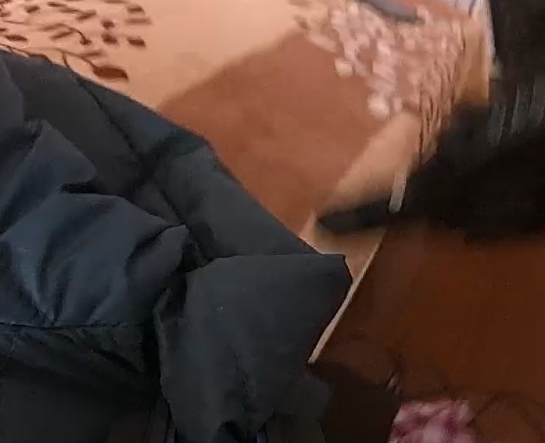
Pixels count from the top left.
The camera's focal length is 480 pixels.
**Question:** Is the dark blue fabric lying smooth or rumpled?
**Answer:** Rumpled

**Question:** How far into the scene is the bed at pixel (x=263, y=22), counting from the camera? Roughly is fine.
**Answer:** 49 cm

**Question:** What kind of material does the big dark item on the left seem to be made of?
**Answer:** Smooth padded fabric, maybe nylon

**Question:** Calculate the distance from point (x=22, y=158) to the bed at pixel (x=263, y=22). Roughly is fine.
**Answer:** 41 cm

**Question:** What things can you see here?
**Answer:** There's a dark padded garment or cover, a patterned brown and peach cloth surface, a blurry black shape on the right, a reddish-brown area below it and a bit of pink and white patterned material at the bottom.

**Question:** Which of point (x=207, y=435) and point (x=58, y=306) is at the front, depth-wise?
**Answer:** Point (x=207, y=435)

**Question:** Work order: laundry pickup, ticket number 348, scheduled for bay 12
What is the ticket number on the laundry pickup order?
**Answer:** 348

